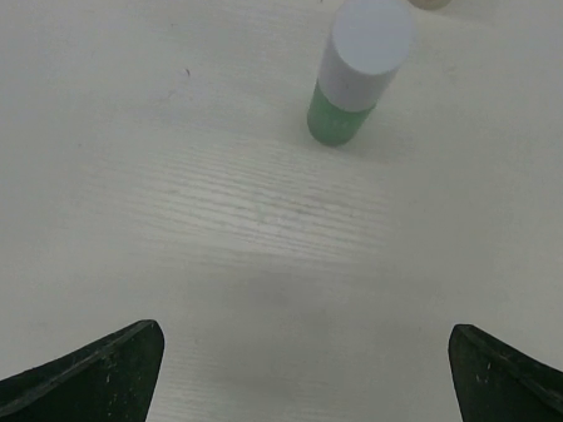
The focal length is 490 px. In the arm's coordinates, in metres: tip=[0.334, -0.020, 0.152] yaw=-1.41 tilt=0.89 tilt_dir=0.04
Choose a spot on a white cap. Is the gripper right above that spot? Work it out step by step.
White cap: pixel (351, 79)
Going straight down, the gripper lands at: (280, 305)
Offset right in the image ≈ 0.020 m
Offset up in the image ≈ 0.092 m
Image right, in the arm's axes = (cos(yaw), sin(yaw)) = (cos(-1.41), sin(-1.41)) = (0.160, -0.987)
Image up, in the arm's axes = (-sin(yaw), cos(yaw)) = (0.987, 0.160)
Move = offset right * image right + offset up * image up = 0.020 * (0.160, -0.987) + 0.092 * (0.987, 0.160) = (0.094, -0.005) m
Goal = tip + move = (0.334, -0.020) + (0.094, -0.005) = (0.428, -0.025) m
Distance to move = sqrt(0.094^2 + (-0.005)^2) = 0.094 m
Lined up (within 0.02 m)? 0.094 >= 0.02, so no
